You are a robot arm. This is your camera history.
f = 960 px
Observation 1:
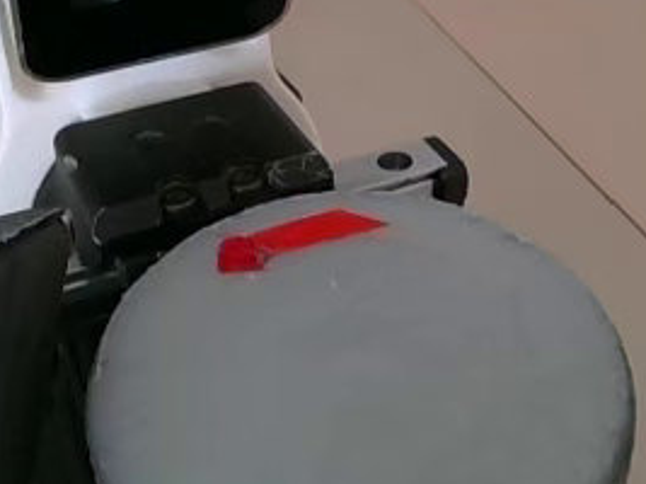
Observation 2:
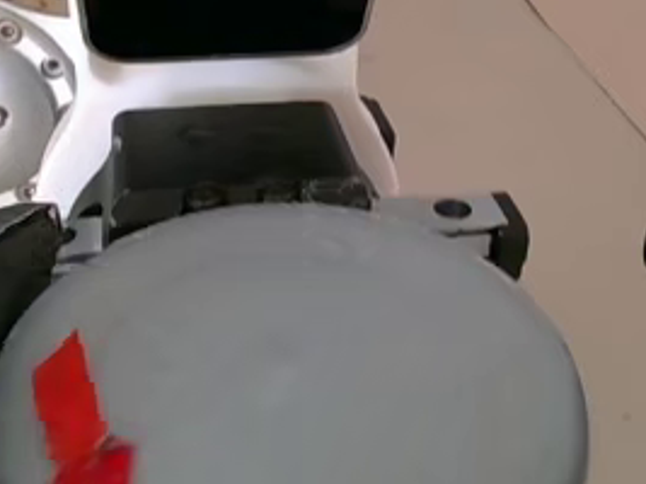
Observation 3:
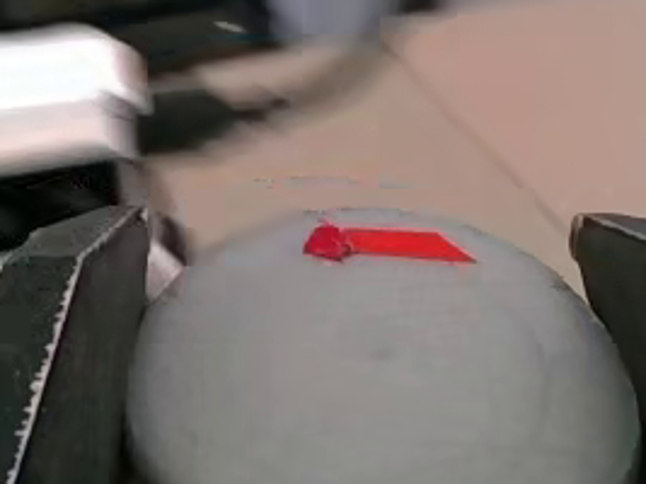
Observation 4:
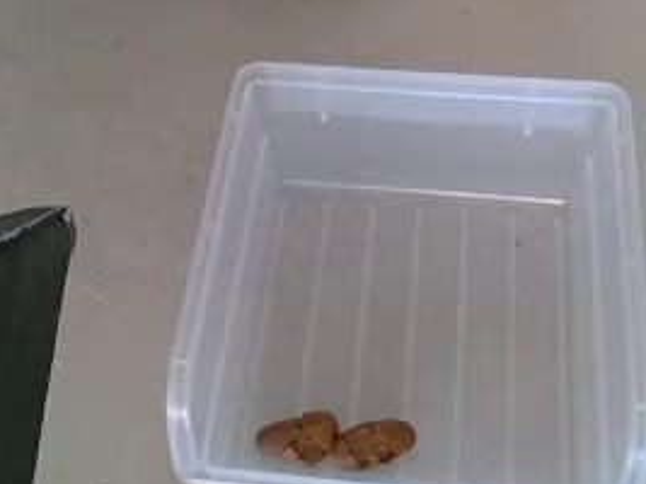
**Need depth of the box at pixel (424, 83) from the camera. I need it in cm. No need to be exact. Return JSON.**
{"value_cm": 26}

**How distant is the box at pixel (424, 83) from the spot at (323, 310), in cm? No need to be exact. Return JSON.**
{"value_cm": 7}

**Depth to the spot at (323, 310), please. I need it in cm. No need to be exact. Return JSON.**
{"value_cm": 27}

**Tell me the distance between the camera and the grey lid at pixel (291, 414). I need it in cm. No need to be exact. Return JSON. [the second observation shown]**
{"value_cm": 7}

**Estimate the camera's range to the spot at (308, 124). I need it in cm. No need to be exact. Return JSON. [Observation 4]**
{"value_cm": 27}

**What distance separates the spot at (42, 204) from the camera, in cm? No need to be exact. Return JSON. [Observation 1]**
{"value_cm": 15}

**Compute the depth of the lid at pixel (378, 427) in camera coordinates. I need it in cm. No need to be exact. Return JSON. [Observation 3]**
{"value_cm": 8}

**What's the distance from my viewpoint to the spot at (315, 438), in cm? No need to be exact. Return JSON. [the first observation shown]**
{"value_cm": 8}

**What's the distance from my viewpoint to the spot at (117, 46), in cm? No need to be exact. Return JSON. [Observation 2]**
{"value_cm": 13}

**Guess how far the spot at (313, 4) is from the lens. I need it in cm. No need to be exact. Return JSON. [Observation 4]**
{"value_cm": 33}

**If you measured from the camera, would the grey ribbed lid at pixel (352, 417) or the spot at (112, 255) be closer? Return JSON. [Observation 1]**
{"value": "grey ribbed lid at pixel (352, 417)"}

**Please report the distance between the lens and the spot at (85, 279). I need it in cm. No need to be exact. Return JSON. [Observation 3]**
{"value_cm": 8}

